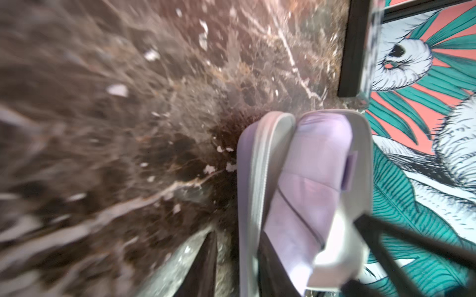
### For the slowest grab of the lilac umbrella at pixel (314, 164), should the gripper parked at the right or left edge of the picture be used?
Left.

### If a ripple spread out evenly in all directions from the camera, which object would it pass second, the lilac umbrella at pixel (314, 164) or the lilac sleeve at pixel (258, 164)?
The lilac umbrella.

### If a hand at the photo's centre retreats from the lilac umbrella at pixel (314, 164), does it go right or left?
Left.

